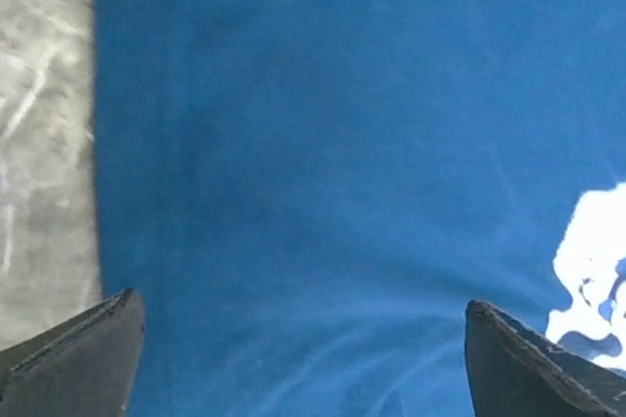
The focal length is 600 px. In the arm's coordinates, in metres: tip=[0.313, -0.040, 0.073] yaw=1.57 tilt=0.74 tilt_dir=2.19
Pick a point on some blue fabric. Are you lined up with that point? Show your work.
Blue fabric: pixel (391, 103)
Going straight down, the gripper lands at: (190, 218)
Error right in the picture ≈ 0.083 m
Error up in the picture ≈ 0.026 m
Picture right, in the arm's axes = (cos(yaw), sin(yaw)) = (cos(1.57), sin(1.57)) = (0.001, 1.000)
Picture up, in the arm's axes = (-sin(yaw), cos(yaw)) = (-1.000, 0.001)
Move = error right * picture right + error up * picture up = 0.083 * (0.001, 1.000) + 0.026 * (-1.000, 0.001) = (-0.026, 0.083) m
New position = tip + move = (0.313, -0.040) + (-0.026, 0.083) = (0.287, 0.043) m
Distance to move = sqrt((-0.026)^2 + 0.083^2) = 0.087 m
Lined up (within 0.02 m)? 0.087 >= 0.02, so no
